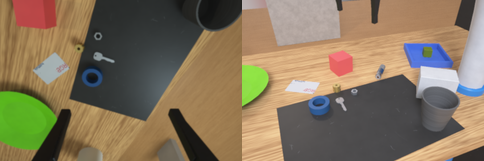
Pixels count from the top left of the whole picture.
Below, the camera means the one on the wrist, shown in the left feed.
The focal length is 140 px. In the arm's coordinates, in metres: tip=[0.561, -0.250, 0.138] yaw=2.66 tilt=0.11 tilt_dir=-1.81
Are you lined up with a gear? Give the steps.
Gear: at (78, 49)
Going straight down, the gripper lands at: (116, 47)
Gap right in the picture ≈ -0.090 m
Gap up in the picture ≈ -0.001 m
Picture right, in the arm's axes = (cos(yaw), sin(yaw)) = (cos(2.66), sin(2.66)) = (-0.886, 0.463)
Picture up, in the arm's axes = (-sin(yaw), cos(yaw)) = (-0.463, -0.886)
Move = gap right * picture right + gap up * picture up = -0.090 * (-0.886, 0.463) + (-0.001) * (-0.463, -0.886) = (0.080, -0.041) m
Goal = tip + move = (0.561, -0.250) + (0.080, -0.041) = (0.641, -0.291) m
Length of the move = sqrt(0.080^2 + (-0.041)^2) = 0.090 m
Lined up (within 0.02 m)? 0.090 >= 0.02, so no
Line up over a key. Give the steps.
Key: at (101, 57)
Going straight down, the gripper lands at: (116, 47)
Gap right in the picture ≈ -0.038 m
Gap up in the picture ≈ -0.023 m
Picture right, in the arm's axes = (cos(yaw), sin(yaw)) = (cos(2.66), sin(2.66)) = (-0.886, 0.463)
Picture up, in the arm's axes = (-sin(yaw), cos(yaw)) = (-0.463, -0.886)
Move = gap right * picture right + gap up * picture up = -0.038 * (-0.886, 0.463) + (-0.023) * (-0.463, -0.886) = (0.044, 0.003) m
Goal = tip + move = (0.561, -0.250) + (0.044, 0.003) = (0.605, -0.247) m
Length of the move = sqrt(0.044^2 + 0.003^2) = 0.044 m
Already lined up (within 0.02 m)? 0.044 >= 0.02, so no
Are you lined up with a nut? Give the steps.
Nut: at (96, 37)
Going straight down, the gripper lands at: (116, 47)
Gap right in the picture ≈ -0.045 m
Gap up in the picture ≈ 0.024 m
Picture right, in the arm's axes = (cos(yaw), sin(yaw)) = (cos(2.66), sin(2.66)) = (-0.886, 0.463)
Picture up, in the arm's axes = (-sin(yaw), cos(yaw)) = (-0.463, -0.886)
Move = gap right * picture right + gap up * picture up = -0.045 * (-0.886, 0.463) + 0.024 * (-0.463, -0.886) = (0.029, -0.042) m
Goal = tip + move = (0.561, -0.250) + (0.029, -0.042) = (0.590, -0.292) m
Length of the move = sqrt(0.029^2 + (-0.042)^2) = 0.051 m
Lined up (within 0.02 m)? 0.051 >= 0.02, so no
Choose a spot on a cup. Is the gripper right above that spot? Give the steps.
Cup: at (216, 5)
Going straight down, the gripper lands at: (116, 47)
Gap right in the picture ≈ 0.193 m
Gap up in the picture ≈ 0.090 m
Picture right, in the arm's axes = (cos(yaw), sin(yaw)) = (cos(2.66), sin(2.66)) = (-0.886, 0.463)
Picture up, in the arm's axes = (-sin(yaw), cos(yaw)) = (-0.463, -0.886)
Move = gap right * picture right + gap up * picture up = 0.193 * (-0.886, 0.463) + 0.090 * (-0.463, -0.886) = (-0.213, 0.010) m
Goal = tip + move = (0.561, -0.250) + (-0.213, 0.010) = (0.348, -0.240) m
Length of the move = sqrt((-0.213)^2 + 0.010^2) = 0.213 m
Lined up (within 0.02 m)? 0.213 >= 0.02, so no
